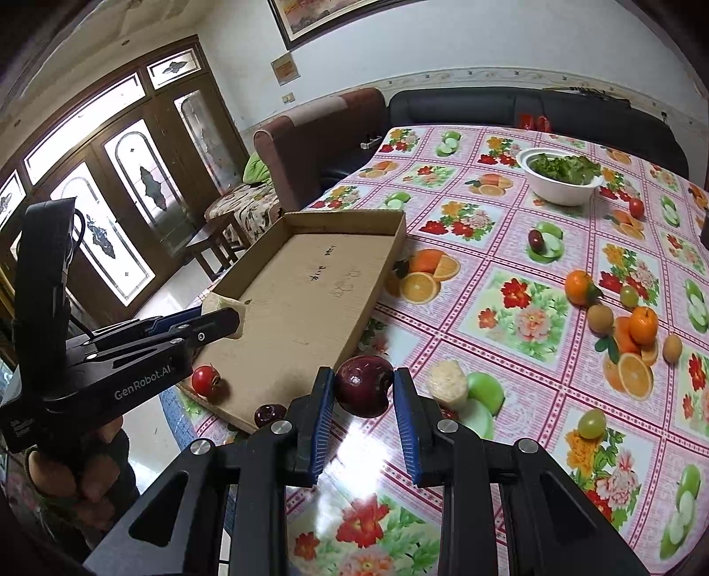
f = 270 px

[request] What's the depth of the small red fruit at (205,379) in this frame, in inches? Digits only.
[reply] 9.1
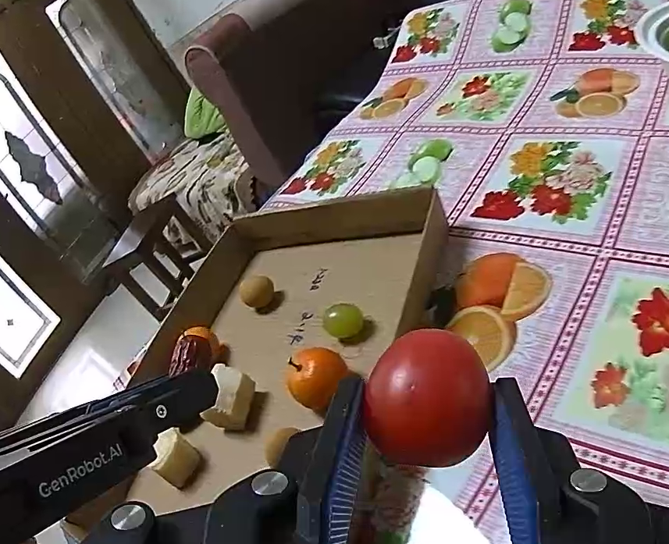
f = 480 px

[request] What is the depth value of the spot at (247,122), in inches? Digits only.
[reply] 56.1
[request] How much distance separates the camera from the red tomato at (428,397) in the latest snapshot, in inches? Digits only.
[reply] 4.1
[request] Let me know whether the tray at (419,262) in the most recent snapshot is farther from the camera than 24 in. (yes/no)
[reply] no
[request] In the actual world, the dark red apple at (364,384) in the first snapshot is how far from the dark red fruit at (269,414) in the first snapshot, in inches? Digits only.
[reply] 4.6
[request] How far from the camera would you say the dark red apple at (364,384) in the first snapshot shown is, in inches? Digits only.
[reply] 4.5
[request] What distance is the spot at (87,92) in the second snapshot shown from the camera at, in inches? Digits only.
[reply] 108.5
